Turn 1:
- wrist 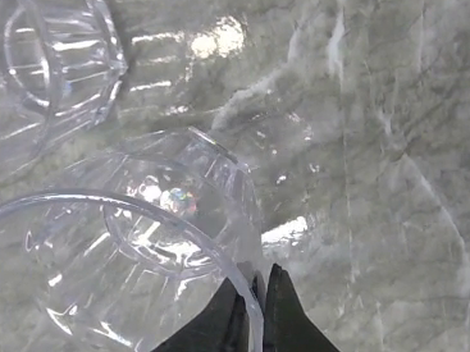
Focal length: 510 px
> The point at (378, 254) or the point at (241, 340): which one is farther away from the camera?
the point at (378, 254)
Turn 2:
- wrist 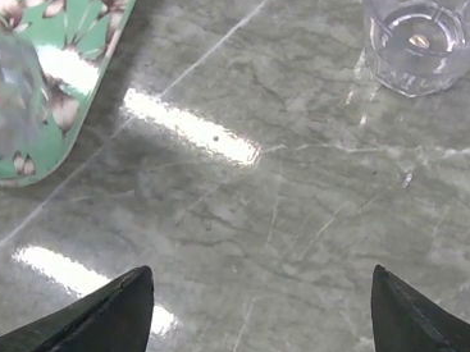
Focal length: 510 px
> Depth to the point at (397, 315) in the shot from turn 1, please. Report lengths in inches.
approx. 8.2 inches
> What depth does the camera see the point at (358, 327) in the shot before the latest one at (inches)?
approx. 8.5 inches
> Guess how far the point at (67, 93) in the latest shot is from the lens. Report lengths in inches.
approx. 14.4 inches
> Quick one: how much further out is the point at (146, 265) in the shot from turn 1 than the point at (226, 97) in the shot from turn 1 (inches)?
approx. 1.4 inches
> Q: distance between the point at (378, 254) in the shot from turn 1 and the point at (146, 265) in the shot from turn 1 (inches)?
approx. 4.3 inches
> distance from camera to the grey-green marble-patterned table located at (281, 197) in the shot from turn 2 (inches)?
approx. 13.0 inches
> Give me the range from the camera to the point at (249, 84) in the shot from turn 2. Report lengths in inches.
approx. 13.7 inches
